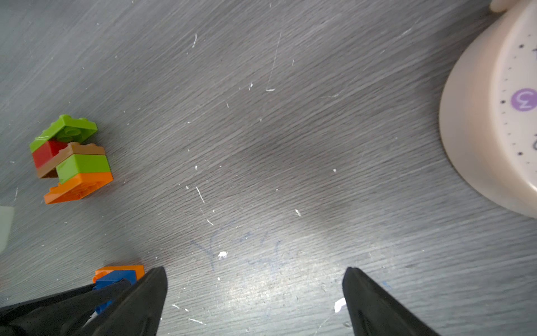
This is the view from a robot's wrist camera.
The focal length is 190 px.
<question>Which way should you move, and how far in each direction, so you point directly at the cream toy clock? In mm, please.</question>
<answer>112 mm right; 71 mm up.</answer>
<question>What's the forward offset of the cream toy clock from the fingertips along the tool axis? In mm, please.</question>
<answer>39 mm.</answer>
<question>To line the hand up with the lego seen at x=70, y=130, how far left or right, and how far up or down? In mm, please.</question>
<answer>205 mm left; 33 mm up.</answer>
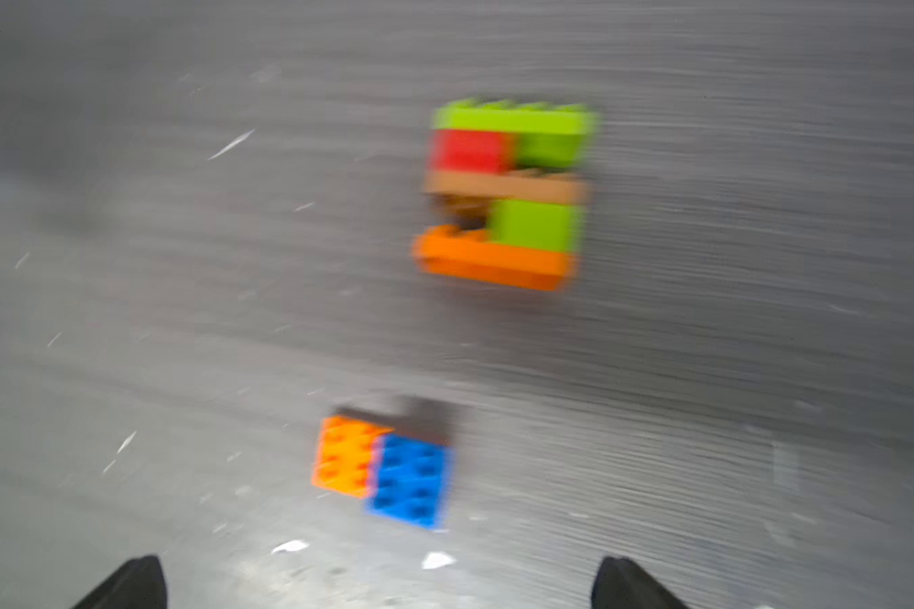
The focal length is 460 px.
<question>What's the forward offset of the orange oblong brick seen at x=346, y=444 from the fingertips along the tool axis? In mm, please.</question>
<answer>111 mm.</answer>
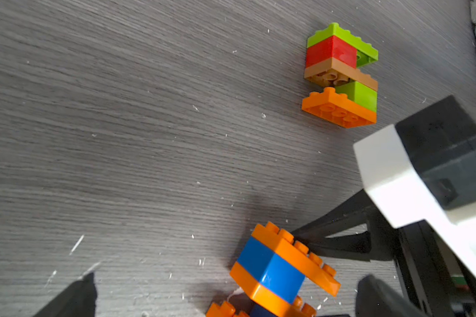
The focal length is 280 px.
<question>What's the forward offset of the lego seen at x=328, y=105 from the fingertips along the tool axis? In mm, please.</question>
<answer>164 mm.</answer>
